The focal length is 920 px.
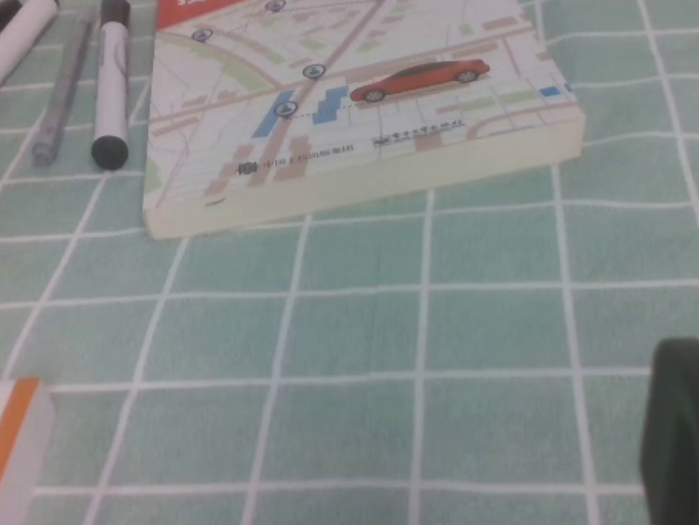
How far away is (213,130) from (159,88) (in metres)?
0.050

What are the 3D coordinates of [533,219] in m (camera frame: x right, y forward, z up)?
(0.067, 0.339, 0.016)

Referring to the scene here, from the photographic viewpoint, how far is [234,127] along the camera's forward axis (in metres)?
0.385

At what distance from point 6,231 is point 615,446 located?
0.254 metres

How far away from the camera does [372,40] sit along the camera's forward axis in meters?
0.415

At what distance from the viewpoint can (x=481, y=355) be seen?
0.965ft

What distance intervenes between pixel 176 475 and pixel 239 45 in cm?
22.9

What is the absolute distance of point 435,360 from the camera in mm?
296

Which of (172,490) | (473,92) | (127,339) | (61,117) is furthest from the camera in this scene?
(61,117)

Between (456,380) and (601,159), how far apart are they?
12.3 cm

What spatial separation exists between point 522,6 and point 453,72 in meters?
0.085

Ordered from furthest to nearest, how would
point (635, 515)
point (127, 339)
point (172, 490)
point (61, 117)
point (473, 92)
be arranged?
point (61, 117), point (473, 92), point (127, 339), point (172, 490), point (635, 515)

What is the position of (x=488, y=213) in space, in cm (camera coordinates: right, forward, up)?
(5.2, 34.8, 1.9)

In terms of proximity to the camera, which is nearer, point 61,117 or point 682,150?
point 682,150

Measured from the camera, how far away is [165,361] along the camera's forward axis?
1.028ft

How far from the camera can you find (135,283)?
1.133 ft

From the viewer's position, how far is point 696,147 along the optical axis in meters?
0.355

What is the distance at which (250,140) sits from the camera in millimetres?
376

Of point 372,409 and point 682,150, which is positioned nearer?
point 372,409

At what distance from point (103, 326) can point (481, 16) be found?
0.712 ft

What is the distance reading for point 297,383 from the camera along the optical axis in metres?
0.297

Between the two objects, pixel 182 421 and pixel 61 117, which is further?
pixel 61 117

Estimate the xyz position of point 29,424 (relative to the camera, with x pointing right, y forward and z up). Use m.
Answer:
(-0.098, 0.286, -0.050)
